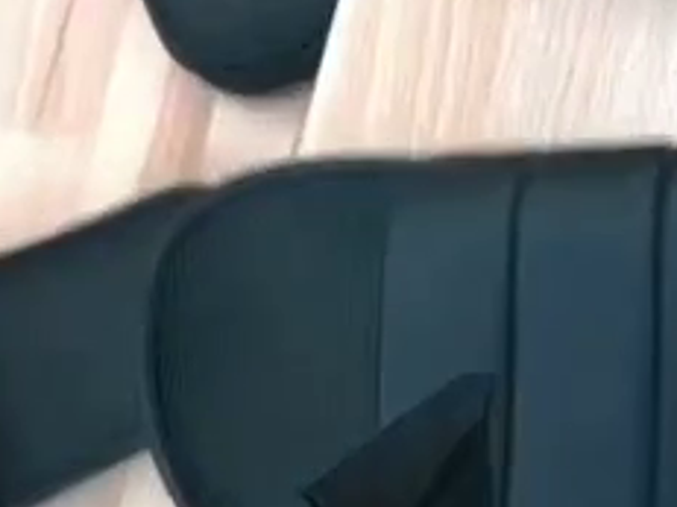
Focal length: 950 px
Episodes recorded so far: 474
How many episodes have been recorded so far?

474 episodes have been recorded so far.

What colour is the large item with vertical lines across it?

It is a dark blue-green, close to black.

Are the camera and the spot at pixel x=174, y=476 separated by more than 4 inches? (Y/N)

Y.

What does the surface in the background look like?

It is a light, wood-grain surface.

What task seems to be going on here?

Handling a dark, flat item

